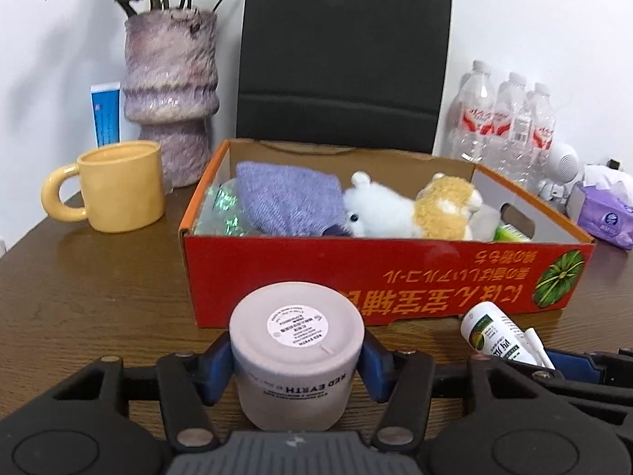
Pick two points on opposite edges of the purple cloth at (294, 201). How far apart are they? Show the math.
True span: about 8.6 cm
Endpoints: (238, 195), (343, 207)
Span in pixels = sqrt((343 - 238)^2 + (207 - 195)^2) = 106 px
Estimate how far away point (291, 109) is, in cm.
38.5
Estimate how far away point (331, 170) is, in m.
0.40
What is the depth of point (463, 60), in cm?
45.7
